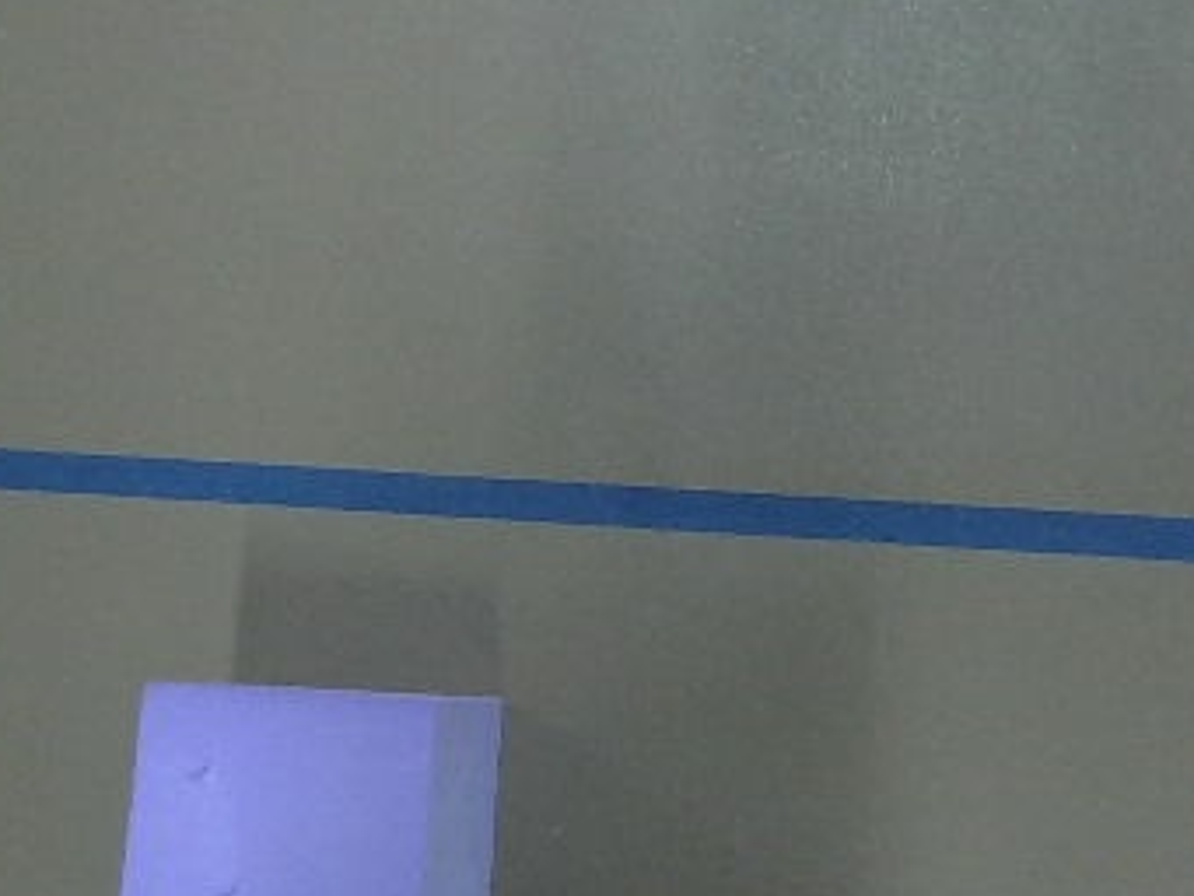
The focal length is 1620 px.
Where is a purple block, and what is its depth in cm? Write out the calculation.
Location: (309, 827)
Edge pixels: (130, 834), (490, 856)
Size in pixels = √((490 − 130)² + (856 − 834)²) = 361 px
True size ≈ 7.7 cm
Depth = focal length × true size / size in pixels = 1620 × 7.7 / 361 = 34.6 cm
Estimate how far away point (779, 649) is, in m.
0.37
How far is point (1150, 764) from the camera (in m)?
0.36
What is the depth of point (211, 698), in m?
0.32
